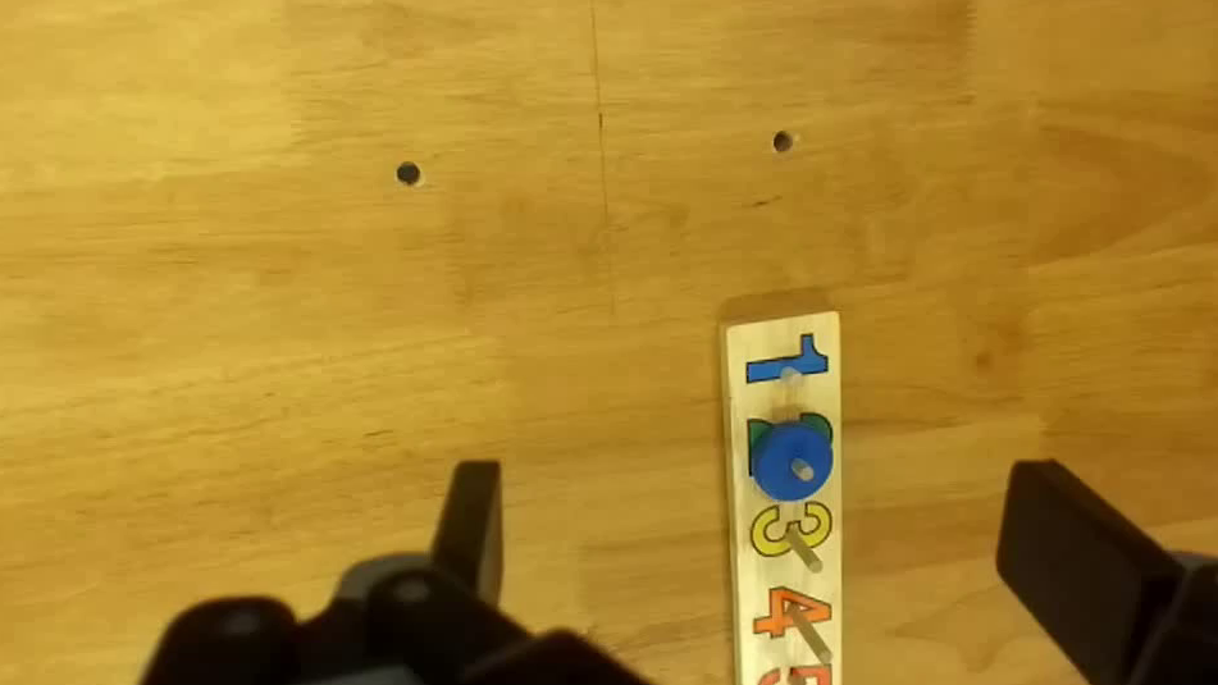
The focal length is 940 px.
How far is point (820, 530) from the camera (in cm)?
45.9
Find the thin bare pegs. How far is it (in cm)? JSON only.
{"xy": [807, 553], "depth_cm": 44.1}
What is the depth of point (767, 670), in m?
0.478
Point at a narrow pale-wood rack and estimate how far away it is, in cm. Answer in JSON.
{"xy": [761, 397], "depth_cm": 43.3}
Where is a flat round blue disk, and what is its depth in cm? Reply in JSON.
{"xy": [778, 452], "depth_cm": 43.2}
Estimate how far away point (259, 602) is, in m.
0.108
